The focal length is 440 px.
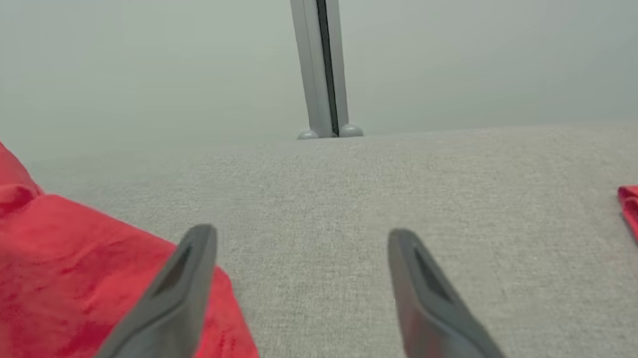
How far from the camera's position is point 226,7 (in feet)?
2.15

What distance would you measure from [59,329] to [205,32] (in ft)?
1.87

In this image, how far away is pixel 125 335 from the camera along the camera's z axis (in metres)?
0.07

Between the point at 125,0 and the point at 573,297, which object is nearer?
the point at 573,297

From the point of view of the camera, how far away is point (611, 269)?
220 millimetres

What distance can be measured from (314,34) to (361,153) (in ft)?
1.13

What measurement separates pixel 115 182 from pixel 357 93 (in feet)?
1.39

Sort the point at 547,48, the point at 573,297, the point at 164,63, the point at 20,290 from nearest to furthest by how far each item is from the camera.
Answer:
the point at 20,290, the point at 573,297, the point at 547,48, the point at 164,63

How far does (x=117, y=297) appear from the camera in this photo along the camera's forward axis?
0.632 feet

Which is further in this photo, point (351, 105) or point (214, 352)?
point (351, 105)

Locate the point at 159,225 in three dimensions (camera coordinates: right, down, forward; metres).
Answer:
(-0.112, 0.033, 0.304)

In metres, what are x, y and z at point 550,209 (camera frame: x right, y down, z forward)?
(0.141, 0.019, 0.270)

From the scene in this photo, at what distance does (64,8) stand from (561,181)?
72.6 cm

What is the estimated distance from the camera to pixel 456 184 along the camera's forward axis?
310 millimetres

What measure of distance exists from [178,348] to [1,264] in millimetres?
147

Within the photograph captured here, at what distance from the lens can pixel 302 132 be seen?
730 millimetres

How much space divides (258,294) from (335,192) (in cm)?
10.8

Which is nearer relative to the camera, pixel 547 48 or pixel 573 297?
pixel 573 297

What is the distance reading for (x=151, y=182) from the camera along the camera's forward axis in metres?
0.38

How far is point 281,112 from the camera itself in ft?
2.36

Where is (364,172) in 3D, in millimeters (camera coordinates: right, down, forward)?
(34, -5, 342)

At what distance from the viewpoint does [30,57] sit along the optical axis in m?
0.73

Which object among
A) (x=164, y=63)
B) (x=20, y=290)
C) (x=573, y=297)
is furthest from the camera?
(x=164, y=63)
